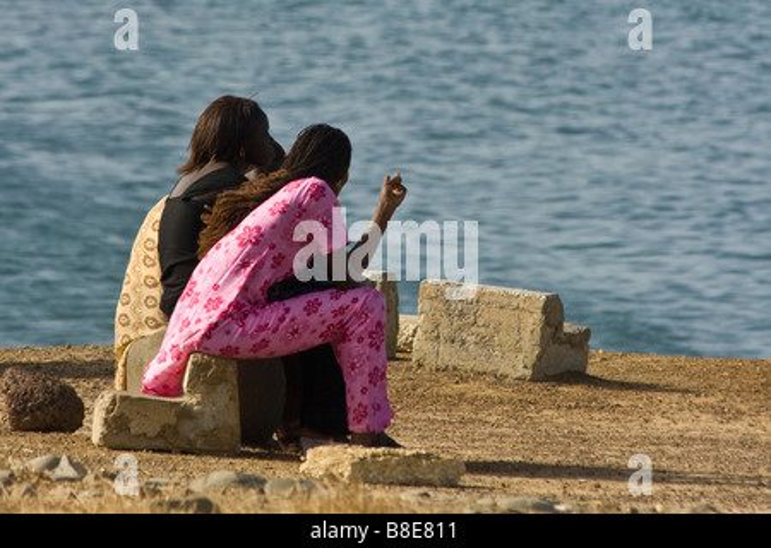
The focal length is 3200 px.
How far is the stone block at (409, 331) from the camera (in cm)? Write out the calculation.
Edge pixels: (409, 314), (405, 353)
Physical size ≈ 29.8 cm
Size in pixels = √((409 - 405)² + (353 - 314)²) = 39 px
Distance from the camera = focal length × physical size / size in pixels = 3200 × 29.8 / 39 = 2445.1 cm
